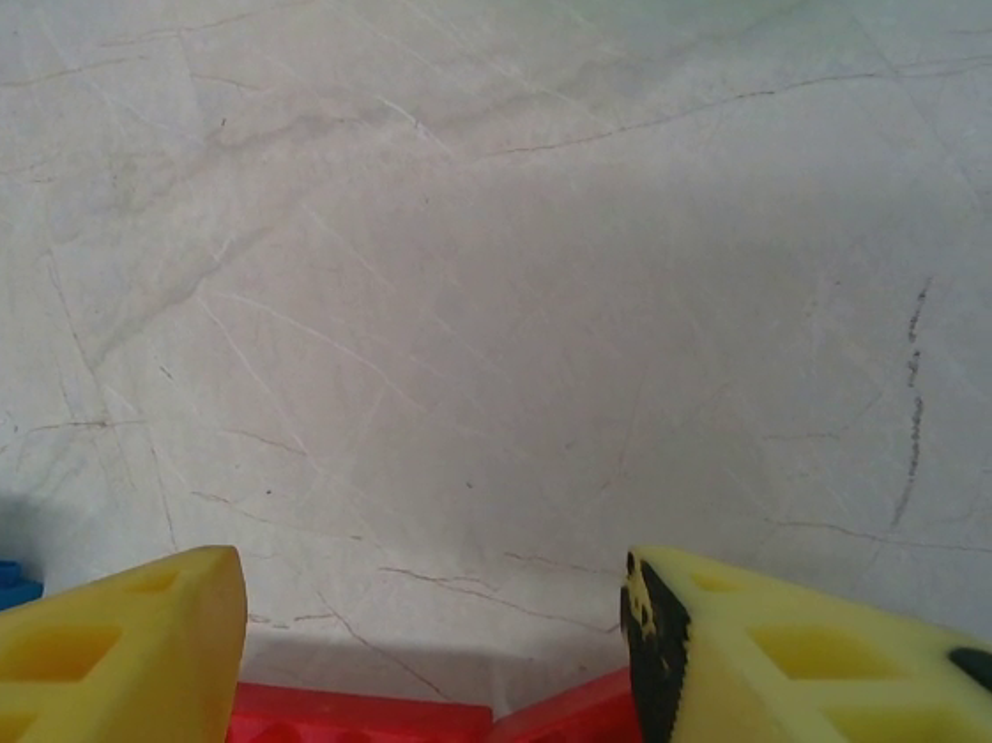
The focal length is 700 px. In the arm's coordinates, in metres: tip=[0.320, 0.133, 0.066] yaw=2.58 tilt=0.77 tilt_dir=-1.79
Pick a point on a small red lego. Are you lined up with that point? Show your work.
Small red lego: at (271, 715)
Spot straight below the gripper: (514, 555)
Offset right in the image ≈ -0.046 m
Offset up in the image ≈ -0.030 m
Image right, in the arm's axes = (cos(yaw), sin(yaw)) = (cos(2.58), sin(2.58)) = (-0.846, 0.533)
Image up, in the arm's axes = (-sin(yaw), cos(yaw)) = (-0.533, -0.846)
Move = offset right × image right + offset up × image up = -0.046 × (-0.846, 0.533) + (-0.030) × (-0.533, -0.846) = (0.055, 0.001) m
Goal = tip + move = (0.320, 0.133) + (0.055, 0.001) = (0.375, 0.134) m
Length of the move = √(0.055² + 0.001²) = 0.055 m
Lined up (within 0.02 m)? 0.055 ≥ 0.02, so no
